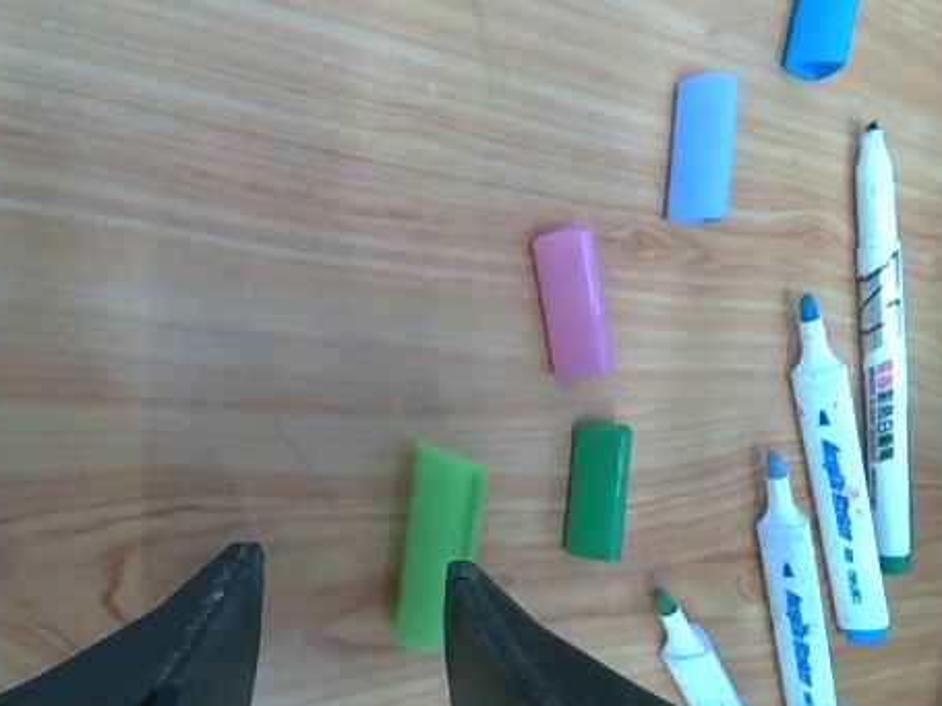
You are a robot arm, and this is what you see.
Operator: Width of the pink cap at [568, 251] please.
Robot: 1.2cm.
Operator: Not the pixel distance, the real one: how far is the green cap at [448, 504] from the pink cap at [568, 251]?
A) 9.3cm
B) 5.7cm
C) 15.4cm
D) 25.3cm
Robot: B
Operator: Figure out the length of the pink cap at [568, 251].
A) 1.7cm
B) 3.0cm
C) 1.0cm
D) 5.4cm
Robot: B
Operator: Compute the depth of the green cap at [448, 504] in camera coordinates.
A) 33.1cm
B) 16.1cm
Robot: B
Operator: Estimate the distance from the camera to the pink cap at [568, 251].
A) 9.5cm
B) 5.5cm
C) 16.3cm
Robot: C
